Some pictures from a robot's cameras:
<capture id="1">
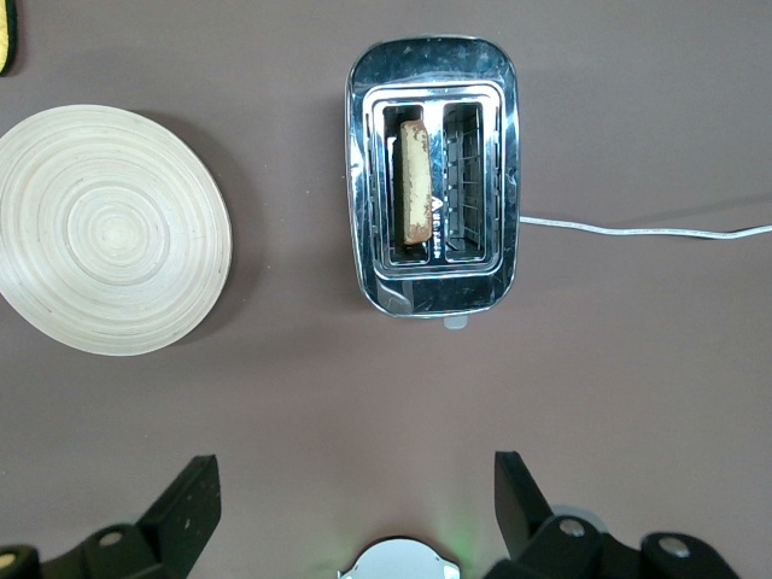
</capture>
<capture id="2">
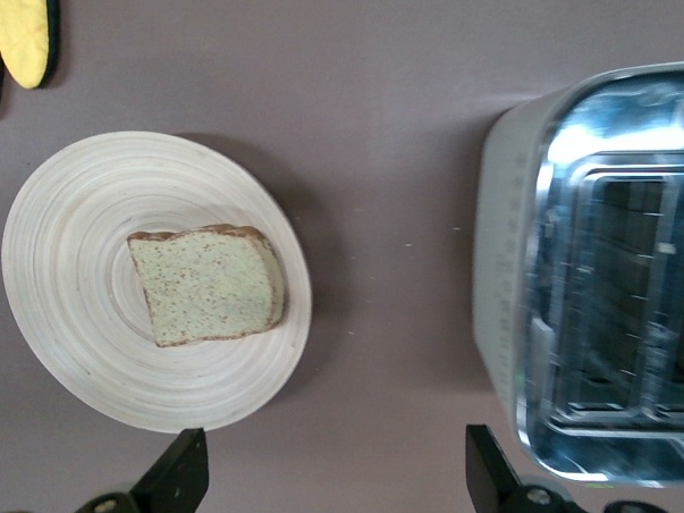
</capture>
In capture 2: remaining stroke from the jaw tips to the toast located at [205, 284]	0.264 m
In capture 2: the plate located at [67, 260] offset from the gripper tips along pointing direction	0.279 m
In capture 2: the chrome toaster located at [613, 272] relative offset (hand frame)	right by 0.168 m, up by 0.047 m and forward by 0.116 m
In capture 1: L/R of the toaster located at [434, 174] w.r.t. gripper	right
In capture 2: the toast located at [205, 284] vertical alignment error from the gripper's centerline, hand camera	up by 0.020 m
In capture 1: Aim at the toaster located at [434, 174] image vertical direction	up
